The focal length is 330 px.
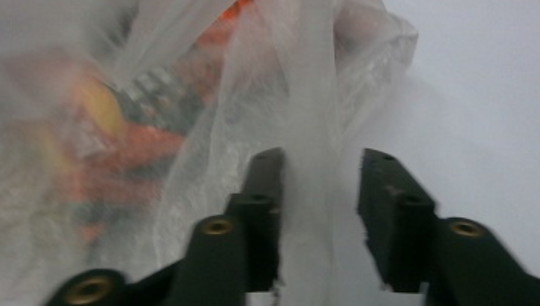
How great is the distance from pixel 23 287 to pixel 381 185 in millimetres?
172

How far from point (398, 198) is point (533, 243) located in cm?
13.5

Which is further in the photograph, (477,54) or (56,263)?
(477,54)

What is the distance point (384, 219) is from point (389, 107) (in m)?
0.154

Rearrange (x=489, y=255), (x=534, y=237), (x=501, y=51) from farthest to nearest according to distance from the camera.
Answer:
(x=501, y=51), (x=534, y=237), (x=489, y=255)

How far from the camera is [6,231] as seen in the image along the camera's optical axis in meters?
0.177

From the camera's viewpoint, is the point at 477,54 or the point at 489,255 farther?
the point at 477,54

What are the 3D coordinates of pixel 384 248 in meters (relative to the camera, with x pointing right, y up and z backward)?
(0.028, -0.023, -0.076)

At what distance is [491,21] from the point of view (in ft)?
0.834

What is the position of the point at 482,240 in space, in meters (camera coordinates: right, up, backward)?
(0.043, -0.018, -0.062)

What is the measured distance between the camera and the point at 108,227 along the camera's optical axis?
174mm

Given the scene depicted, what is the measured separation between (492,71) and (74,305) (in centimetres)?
26.8

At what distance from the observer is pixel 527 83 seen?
0.698ft

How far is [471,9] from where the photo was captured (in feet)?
0.874

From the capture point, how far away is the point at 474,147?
0.620 feet

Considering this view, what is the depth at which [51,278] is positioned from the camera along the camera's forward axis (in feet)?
0.526

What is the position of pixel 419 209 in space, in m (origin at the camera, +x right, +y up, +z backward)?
(0.033, -0.012, -0.069)

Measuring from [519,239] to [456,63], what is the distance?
134 mm

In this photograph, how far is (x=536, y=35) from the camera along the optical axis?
23.9cm

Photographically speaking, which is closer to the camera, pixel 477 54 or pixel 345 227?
pixel 345 227

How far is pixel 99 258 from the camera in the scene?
0.166 m

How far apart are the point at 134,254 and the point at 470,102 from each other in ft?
0.730

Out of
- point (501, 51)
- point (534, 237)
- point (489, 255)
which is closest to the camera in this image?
point (489, 255)
